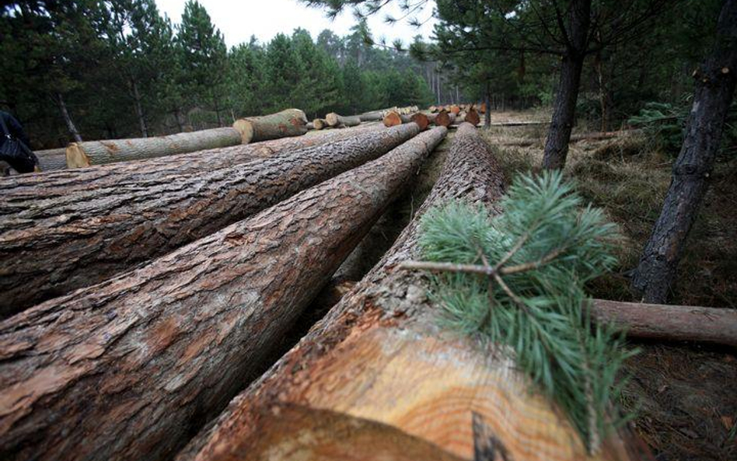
Input: Quick one: the pine log near (147, 147) or the spot at pixel (429, 378), which is farther out from the camera?
Output: the pine log near (147, 147)
Input: Distance of the spot at pixel (429, 378) relative to the pine log near (147, 147), in centimeters? Don't use digits.
Output: three hundred eighty-six centimetres
Input: Which is further into the scene, the spot at pixel (417, 389) or the spot at pixel (729, 69)?
Output: the spot at pixel (729, 69)
Input: how far away is the spot at pixel (181, 236) from the spot at pixel (417, 389)
I need it in centimeters. Don't use digits.
Output: one hundred thirty-two centimetres
Input: How far off is the spot at pixel (181, 236) from whoever took this picture, in centimeters? Don't use digits.
Output: one hundred sixty-seven centimetres
